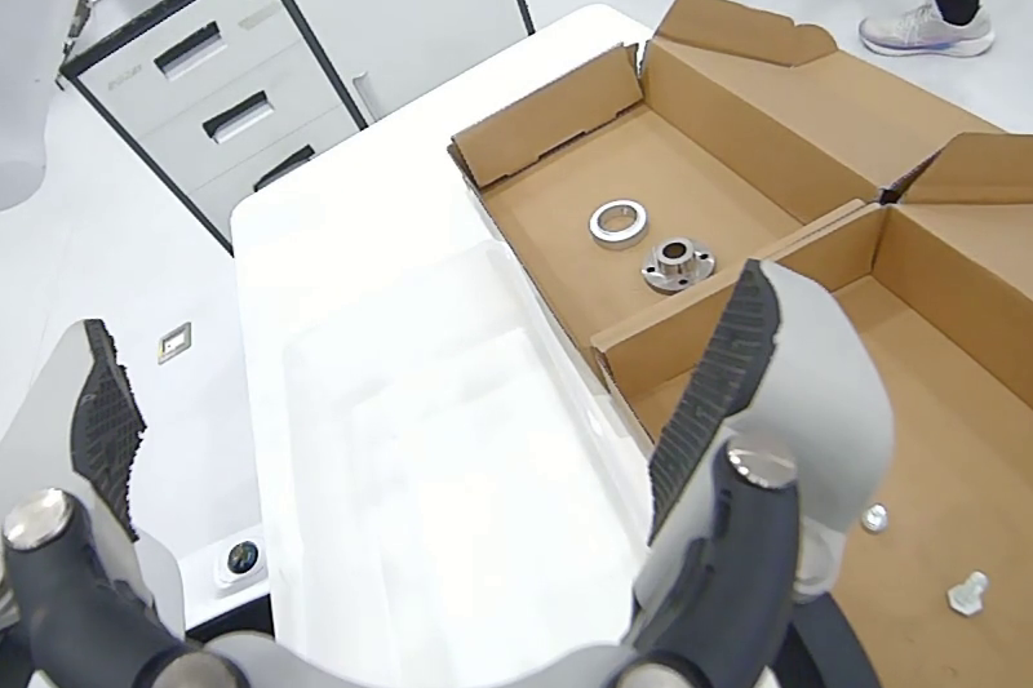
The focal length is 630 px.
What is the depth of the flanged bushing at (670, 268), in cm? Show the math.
Physical size ≈ 5.5 cm
Edges: (646, 282), (705, 249)
Apparent size = √((705 - 646)² + (282 - 249)²) = 68 px
Depth = focal length · physical size / apparent size = 630 · 5.5 / 68 = 51.0 cm
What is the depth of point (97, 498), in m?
0.084
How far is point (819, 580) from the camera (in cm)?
7.4
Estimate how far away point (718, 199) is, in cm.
53.7
